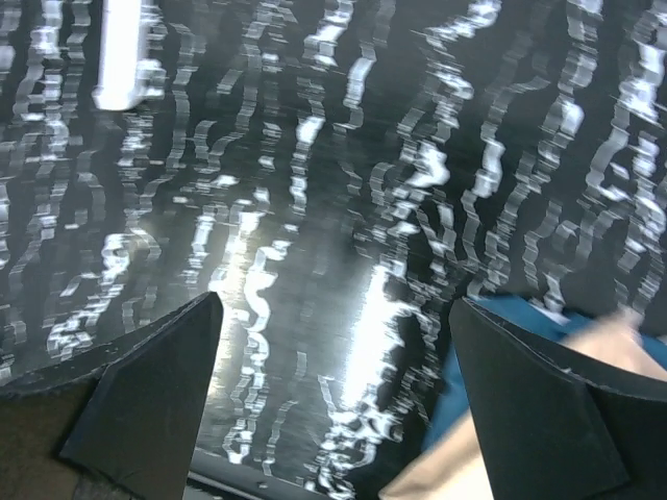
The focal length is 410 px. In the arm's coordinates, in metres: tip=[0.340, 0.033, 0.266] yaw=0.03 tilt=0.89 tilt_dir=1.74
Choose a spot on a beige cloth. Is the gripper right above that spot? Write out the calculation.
Beige cloth: pixel (450, 473)
Spot straight below the gripper: (379, 276)
Error right in the picture ≈ 0.060 m
Error up in the picture ≈ -0.149 m
Picture right, in the arm's axes = (cos(yaw), sin(yaw)) = (cos(0.03), sin(0.03)) = (1.000, 0.030)
Picture up, in the arm's axes = (-sin(yaw), cos(yaw)) = (-0.030, 1.000)
Move = error right × picture right + error up × picture up = 0.060 × (1.000, 0.030) + (-0.149) × (-0.030, 1.000) = (0.064, -0.147) m
New position = tip + move = (0.340, 0.033) + (0.064, -0.147) = (0.404, -0.114) m
Length of the move = √(0.064² + (-0.147)²) = 0.160 m
Lined up (within 0.02 m)? 0.160 ≥ 0.02, so no
